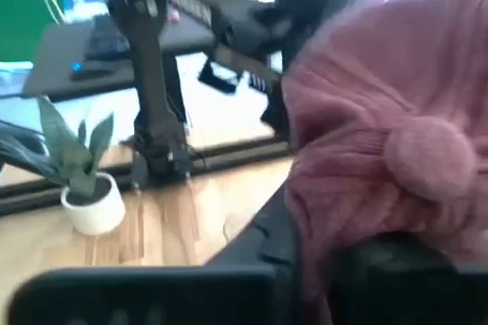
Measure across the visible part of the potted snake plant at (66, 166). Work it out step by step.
Real size ≈ 22.1 cm
Endpoints: (60, 113), (75, 228)
Apparent size = √((75 - 60)² + (228 - 113)²) = 116 px
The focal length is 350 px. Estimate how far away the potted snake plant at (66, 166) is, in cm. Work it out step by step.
Distance = focal length × real size / apparent size = 350 × 22.1 / 116 = 66.7 cm
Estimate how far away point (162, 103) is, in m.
0.672
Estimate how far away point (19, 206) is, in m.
0.723
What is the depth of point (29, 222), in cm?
69.9
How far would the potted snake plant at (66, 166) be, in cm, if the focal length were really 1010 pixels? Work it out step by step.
Distance = focal length × real size / apparent size = 1010 × 22.1 / 116 = 192.4 cm
